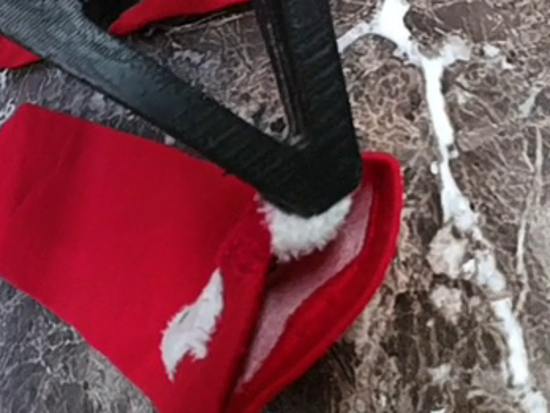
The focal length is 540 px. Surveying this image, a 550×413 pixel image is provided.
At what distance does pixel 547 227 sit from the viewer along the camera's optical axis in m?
0.14

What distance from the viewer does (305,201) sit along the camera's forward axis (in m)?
0.11

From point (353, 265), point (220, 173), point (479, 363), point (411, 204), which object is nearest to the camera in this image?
point (353, 265)

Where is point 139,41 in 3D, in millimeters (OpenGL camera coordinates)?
(-60, 74, -231)

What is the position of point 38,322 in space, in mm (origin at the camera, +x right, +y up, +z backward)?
(-97, -49, -207)

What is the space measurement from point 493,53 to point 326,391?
11.6cm

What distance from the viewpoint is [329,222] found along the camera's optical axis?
109mm

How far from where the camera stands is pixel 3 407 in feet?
0.66

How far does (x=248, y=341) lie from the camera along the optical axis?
112 millimetres

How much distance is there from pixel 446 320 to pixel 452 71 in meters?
0.08

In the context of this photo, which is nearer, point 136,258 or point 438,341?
point 438,341

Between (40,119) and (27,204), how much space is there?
43mm

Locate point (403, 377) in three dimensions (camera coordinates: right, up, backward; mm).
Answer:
(36, -48, -144)

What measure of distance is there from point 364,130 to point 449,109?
28 millimetres

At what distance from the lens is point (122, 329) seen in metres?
0.18

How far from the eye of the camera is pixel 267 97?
0.630 feet

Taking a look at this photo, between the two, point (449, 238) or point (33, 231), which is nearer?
point (449, 238)

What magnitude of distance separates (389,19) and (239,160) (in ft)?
0.35

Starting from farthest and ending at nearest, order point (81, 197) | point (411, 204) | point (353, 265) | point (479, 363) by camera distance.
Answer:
point (81, 197)
point (411, 204)
point (479, 363)
point (353, 265)

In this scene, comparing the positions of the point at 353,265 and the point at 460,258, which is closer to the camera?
the point at 353,265

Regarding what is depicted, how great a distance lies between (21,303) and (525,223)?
19.7 centimetres

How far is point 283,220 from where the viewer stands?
0.357 feet

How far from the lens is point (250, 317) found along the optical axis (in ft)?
0.37
